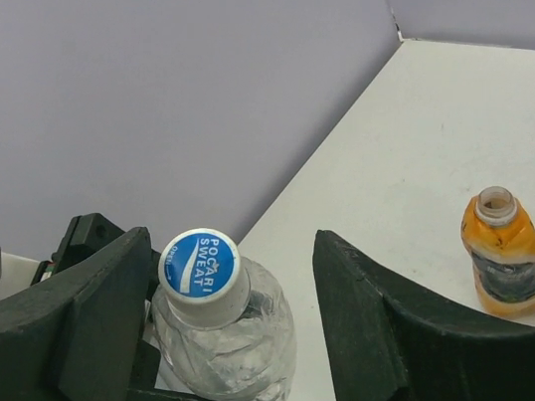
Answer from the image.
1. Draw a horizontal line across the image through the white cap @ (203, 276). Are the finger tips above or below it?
above
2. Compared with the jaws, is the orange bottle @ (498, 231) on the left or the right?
right
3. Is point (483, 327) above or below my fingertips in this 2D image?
below
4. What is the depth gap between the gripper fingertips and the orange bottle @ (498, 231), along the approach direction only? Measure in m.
0.121 m
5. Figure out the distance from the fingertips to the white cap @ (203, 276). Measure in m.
0.017 m
